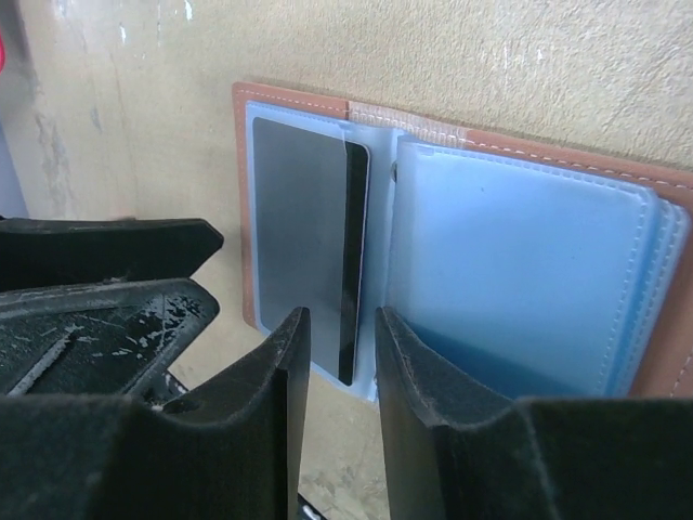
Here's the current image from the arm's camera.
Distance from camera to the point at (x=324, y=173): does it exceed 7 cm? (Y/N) Y
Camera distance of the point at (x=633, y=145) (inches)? 3.5
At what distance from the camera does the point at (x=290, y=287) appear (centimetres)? 17.5
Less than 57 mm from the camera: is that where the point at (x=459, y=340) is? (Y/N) N
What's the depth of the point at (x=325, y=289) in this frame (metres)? 0.163
